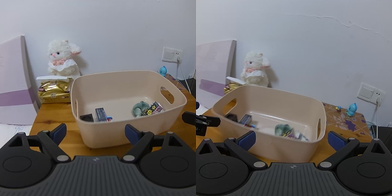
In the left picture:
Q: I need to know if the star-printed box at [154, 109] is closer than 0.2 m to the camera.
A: nope
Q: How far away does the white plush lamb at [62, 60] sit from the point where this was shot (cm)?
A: 45.5 cm
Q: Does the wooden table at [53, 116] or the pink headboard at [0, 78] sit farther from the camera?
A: the pink headboard
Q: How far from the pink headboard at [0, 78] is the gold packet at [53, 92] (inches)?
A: 16.7 in
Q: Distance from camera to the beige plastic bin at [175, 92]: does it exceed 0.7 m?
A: nope
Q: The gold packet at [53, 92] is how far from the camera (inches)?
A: 16.2 in
